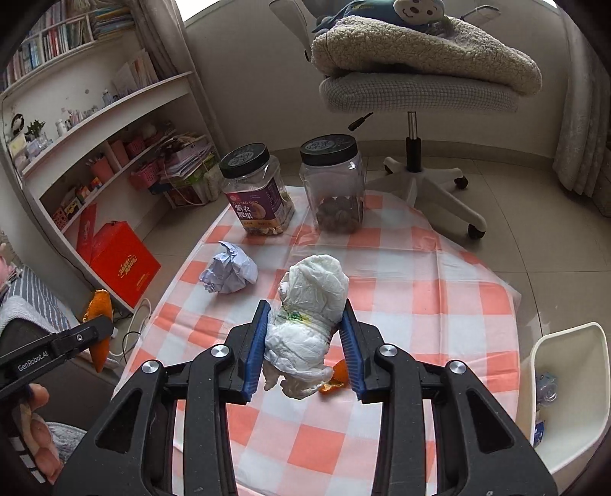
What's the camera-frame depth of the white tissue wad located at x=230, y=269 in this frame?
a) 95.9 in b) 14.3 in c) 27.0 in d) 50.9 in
b) 14.3 in
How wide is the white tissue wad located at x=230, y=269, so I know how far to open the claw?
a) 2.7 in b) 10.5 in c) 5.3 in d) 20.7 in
a) 2.7 in
